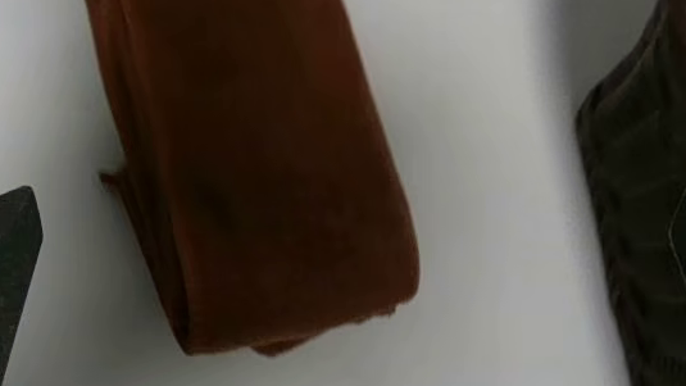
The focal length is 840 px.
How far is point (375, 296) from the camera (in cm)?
29.1
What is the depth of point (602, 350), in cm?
37.1
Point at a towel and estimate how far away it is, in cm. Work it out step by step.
Position in the image: (244, 90)
Opposite edges: (115, 120), (357, 44)
Apparent size = √((357 - 115)² + (120 - 44)²) = 254 px
Real size ≈ 9.1 cm
Depth = focal length × real size / apparent size = 840 × 9.1 / 254 = 30.1 cm
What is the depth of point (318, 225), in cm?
28.6
